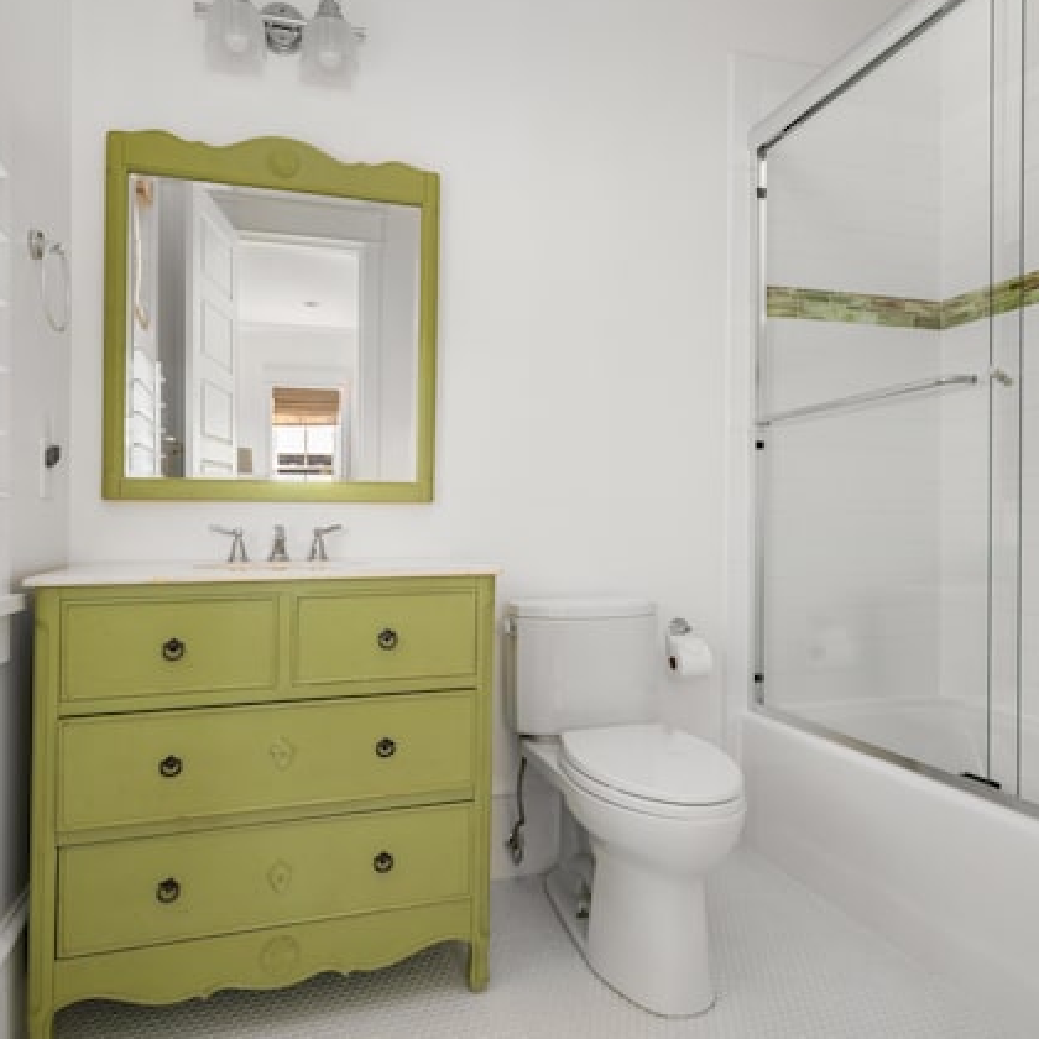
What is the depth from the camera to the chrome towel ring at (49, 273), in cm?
167.3
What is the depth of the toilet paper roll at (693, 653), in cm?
218.9
